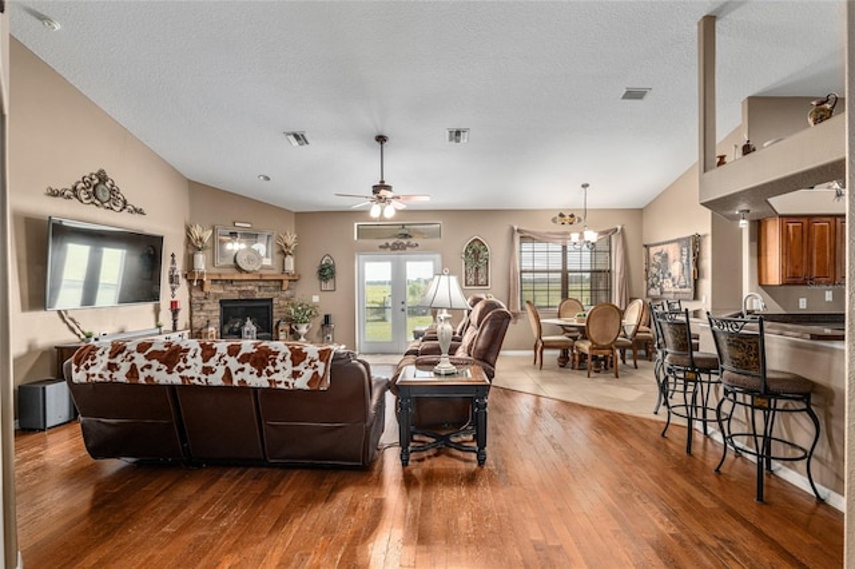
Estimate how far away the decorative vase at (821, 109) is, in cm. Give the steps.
Edges: (807, 114), (838, 100)
Physical size ≈ 20.5 cm
Size in the image = √((838 - 807)² + (114 - 100)²) = 34 px
Focal length ≈ 440 px
Depth = focal length · physical size / size in the image = 440 · 20.5 / 34 = 265.3 cm
